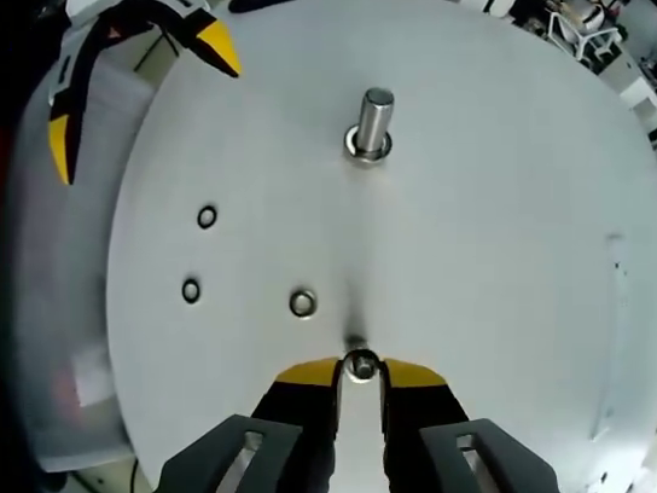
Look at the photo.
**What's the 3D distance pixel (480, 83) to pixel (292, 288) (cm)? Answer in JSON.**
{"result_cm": 29.3}

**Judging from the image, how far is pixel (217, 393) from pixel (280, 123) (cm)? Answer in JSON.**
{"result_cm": 22.3}

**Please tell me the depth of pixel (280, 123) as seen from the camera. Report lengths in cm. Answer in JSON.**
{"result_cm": 20.0}

